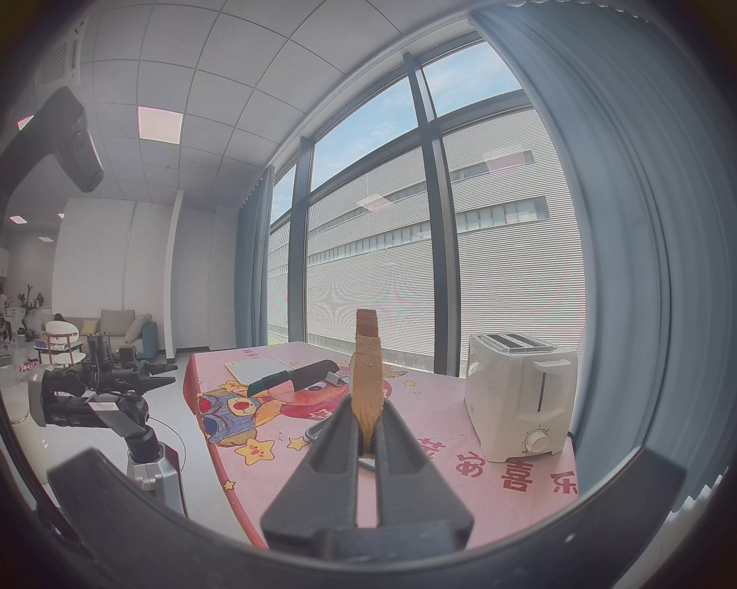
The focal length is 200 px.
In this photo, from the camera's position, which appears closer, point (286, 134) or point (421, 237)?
point (421, 237)

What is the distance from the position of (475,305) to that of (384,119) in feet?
4.945

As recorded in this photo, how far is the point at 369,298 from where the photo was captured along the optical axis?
4.309 ft

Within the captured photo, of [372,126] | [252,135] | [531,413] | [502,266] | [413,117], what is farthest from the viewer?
[252,135]

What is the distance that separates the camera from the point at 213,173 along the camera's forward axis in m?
2.182

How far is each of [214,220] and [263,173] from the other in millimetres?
1623

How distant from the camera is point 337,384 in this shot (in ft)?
1.707

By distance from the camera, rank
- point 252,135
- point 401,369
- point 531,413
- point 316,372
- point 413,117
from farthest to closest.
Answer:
1. point 252,135
2. point 413,117
3. point 401,369
4. point 316,372
5. point 531,413

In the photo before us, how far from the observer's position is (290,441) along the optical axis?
0.902 ft

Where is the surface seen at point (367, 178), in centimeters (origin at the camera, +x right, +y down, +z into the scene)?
(-0.3, -84.8, 134.4)

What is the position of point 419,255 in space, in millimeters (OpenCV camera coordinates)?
(281, -206, 1054)

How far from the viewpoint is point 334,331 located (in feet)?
5.193

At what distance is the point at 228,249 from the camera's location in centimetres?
329.3

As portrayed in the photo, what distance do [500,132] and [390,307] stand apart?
1156mm

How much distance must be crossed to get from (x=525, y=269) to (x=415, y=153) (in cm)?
91.3

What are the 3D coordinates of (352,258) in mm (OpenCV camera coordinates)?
(-115, -256, 1436)

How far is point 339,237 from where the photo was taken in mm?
1552

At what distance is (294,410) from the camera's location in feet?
1.245

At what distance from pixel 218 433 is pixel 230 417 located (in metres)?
0.062

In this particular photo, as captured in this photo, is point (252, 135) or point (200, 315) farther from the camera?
point (200, 315)

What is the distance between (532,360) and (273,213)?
117.51 inches

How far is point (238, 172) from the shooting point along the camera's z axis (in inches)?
91.94
